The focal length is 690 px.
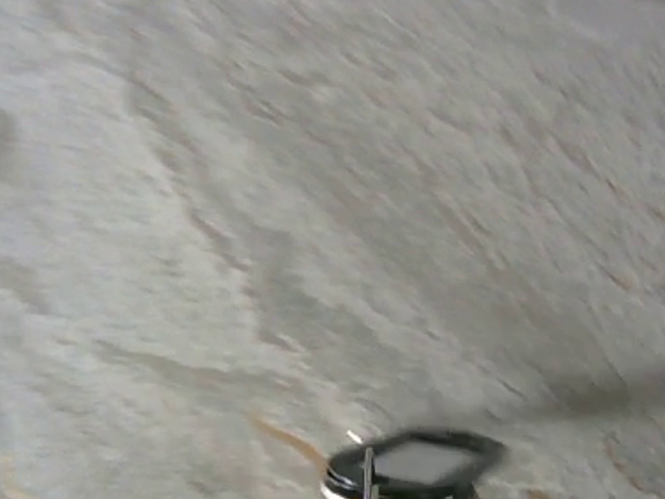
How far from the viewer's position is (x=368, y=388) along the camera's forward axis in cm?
15.6

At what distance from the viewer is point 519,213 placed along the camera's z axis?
0.153m

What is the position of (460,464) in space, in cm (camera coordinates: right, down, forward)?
(2.8, 4.7, 14.6)

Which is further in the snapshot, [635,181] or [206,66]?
[206,66]

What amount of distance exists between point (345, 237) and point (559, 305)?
0.167 feet

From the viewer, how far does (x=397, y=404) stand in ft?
0.502

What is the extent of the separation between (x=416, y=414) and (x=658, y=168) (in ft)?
0.246

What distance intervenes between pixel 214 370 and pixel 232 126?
6.1cm

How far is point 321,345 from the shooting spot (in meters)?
0.160

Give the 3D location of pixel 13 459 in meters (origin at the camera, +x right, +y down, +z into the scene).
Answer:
(-0.082, 0.054, 0.178)

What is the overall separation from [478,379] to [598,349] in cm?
2.6

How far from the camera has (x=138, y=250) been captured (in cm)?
17.8

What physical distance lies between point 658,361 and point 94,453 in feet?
0.441

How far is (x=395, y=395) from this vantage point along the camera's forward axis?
0.154 metres

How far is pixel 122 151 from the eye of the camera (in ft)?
0.606

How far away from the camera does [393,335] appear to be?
0.512ft

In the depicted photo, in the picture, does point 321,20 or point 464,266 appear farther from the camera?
point 321,20

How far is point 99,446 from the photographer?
0.564 feet

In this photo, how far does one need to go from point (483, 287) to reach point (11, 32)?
151 millimetres

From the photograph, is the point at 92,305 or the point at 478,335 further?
the point at 92,305

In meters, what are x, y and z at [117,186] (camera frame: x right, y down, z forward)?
(-0.056, -0.016, 0.183)
